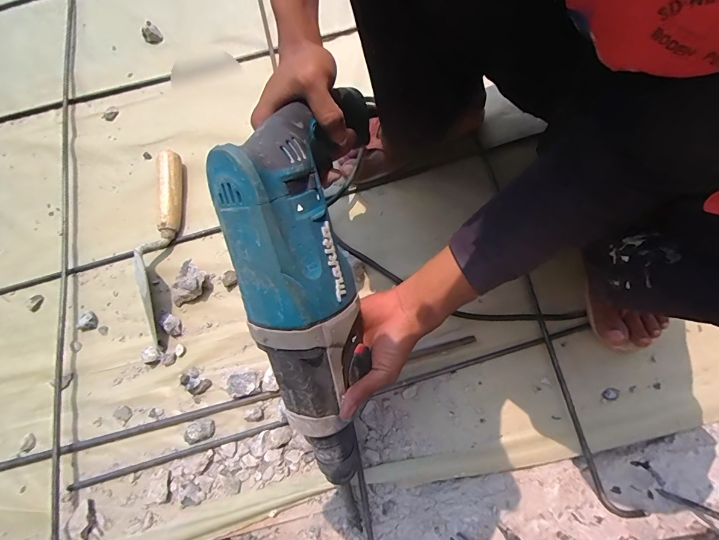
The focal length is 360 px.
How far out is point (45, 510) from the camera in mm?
406

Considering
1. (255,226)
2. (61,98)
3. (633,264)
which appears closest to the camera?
(255,226)

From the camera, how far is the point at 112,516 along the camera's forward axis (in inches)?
16.04

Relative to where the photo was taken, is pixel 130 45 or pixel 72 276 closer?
pixel 72 276

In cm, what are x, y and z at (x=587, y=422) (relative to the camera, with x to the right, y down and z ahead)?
(26.7, 17.8, 42.0)

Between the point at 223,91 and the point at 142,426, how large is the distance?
19.37 inches

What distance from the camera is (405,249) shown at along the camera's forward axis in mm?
501

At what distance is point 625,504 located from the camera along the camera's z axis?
38.3 centimetres

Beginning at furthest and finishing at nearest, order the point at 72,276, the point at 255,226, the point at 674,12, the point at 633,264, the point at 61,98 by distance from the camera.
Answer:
the point at 61,98 → the point at 72,276 → the point at 633,264 → the point at 255,226 → the point at 674,12

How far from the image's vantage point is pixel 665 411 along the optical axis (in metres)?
0.42

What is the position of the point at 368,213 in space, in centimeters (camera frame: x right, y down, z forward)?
(1.2, -8.0, 50.9)

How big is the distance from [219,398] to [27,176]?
16.54 inches

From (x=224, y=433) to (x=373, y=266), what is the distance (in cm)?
27.5

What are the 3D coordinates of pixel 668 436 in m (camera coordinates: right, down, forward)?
(0.359, 0.193, 0.416)

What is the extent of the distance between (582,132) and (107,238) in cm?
56.8

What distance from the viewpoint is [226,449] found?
0.42 m

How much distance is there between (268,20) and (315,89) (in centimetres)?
43.2

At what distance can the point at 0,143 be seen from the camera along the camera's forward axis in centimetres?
51.6

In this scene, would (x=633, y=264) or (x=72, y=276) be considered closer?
(x=633, y=264)

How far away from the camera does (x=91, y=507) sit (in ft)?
1.33

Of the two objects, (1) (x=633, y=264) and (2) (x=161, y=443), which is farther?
(2) (x=161, y=443)

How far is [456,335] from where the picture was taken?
1.505 ft

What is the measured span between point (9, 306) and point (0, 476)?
0.20 m
